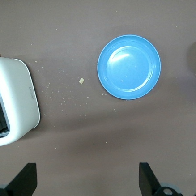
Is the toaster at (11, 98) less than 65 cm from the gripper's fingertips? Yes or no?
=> yes
